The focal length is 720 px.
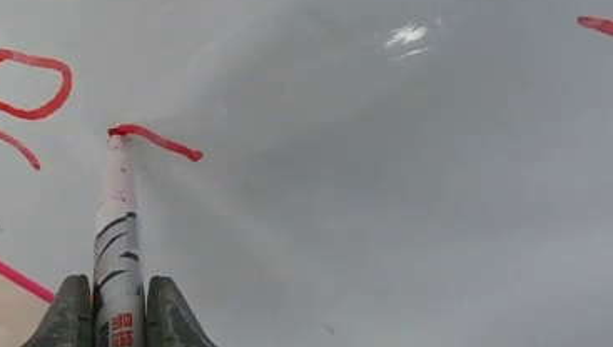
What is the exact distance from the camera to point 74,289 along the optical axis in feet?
0.41

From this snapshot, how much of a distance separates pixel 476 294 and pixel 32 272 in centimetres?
14.3

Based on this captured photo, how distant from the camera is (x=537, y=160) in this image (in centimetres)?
16.0

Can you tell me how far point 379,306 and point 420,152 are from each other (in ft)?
0.18

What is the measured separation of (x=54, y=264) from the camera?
231 mm

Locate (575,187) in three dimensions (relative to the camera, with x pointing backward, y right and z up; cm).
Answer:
(-16.2, 5.3, -0.3)

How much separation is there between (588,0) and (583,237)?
57 mm

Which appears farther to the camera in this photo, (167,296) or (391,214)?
(391,214)

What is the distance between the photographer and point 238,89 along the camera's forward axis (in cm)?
16.5

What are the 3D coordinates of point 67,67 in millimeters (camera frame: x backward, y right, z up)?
(-173, -59, 27)

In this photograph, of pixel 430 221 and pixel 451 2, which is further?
pixel 430 221

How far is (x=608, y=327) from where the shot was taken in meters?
0.19

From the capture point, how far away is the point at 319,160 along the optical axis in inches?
6.85

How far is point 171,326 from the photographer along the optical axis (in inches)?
4.27

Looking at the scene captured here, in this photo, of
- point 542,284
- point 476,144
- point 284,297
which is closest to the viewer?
point 476,144

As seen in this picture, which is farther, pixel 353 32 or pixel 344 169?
pixel 344 169

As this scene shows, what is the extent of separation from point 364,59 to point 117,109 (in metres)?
0.06

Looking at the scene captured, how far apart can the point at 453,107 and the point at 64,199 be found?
0.379 ft

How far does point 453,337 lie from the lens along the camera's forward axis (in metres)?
0.20

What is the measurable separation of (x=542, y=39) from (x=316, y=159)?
5.5 centimetres

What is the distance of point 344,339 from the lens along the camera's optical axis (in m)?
0.22

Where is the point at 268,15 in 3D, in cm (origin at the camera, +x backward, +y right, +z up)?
(-15.0, -0.8, 3.2)

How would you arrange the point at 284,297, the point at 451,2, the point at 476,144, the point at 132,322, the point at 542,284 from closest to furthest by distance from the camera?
the point at 132,322, the point at 451,2, the point at 476,144, the point at 542,284, the point at 284,297
